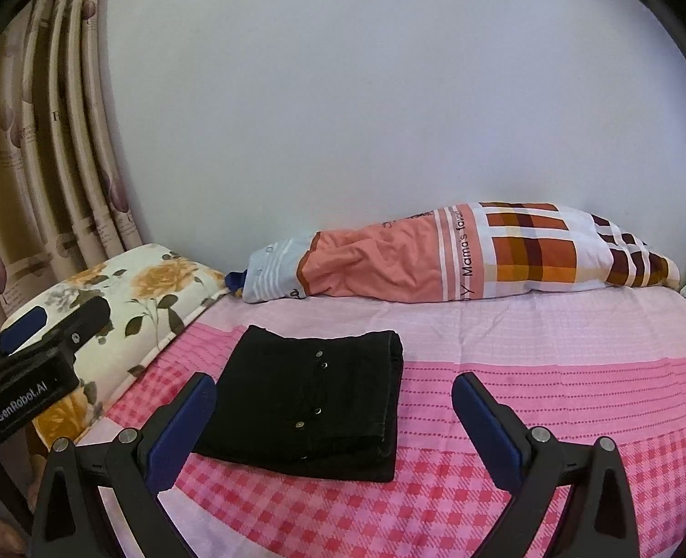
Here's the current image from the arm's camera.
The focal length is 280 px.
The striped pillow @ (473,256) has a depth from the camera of 0.431 metres.
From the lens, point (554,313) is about 0.374 metres away.
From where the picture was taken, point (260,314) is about 0.523 metres away.
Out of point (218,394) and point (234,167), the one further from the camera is point (234,167).
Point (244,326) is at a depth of 0.488 metres.
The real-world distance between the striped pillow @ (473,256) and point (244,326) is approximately 0.417 metres.
